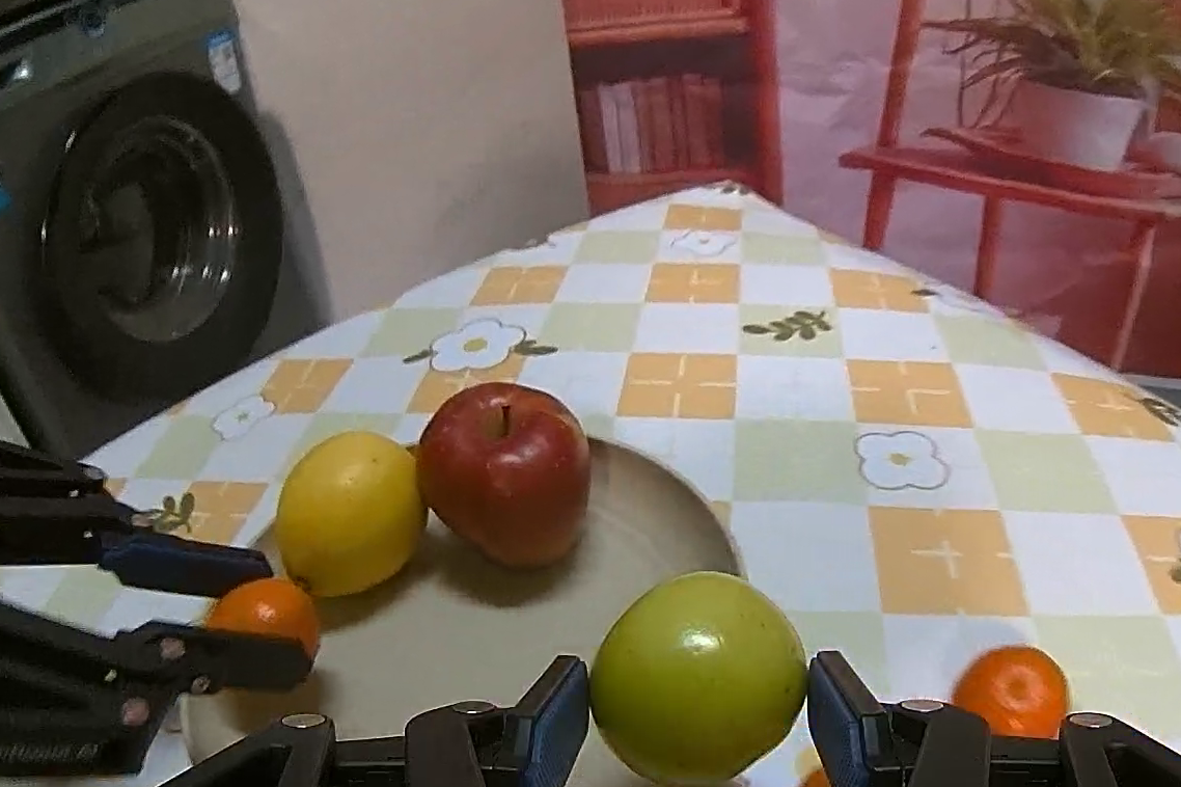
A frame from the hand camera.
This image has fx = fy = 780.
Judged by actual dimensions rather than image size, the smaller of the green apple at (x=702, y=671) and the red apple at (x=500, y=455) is the green apple.
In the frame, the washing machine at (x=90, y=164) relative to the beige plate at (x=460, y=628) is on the left.
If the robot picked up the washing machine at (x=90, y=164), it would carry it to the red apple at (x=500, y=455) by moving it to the right in the frame.
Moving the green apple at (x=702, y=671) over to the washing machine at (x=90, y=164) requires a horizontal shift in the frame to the left.
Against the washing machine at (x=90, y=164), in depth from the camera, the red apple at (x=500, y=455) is closer.
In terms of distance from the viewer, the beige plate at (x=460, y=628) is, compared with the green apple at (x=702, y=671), farther.
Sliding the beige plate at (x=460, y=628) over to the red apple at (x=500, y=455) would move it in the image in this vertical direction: up.
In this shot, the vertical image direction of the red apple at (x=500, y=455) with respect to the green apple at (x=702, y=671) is up.
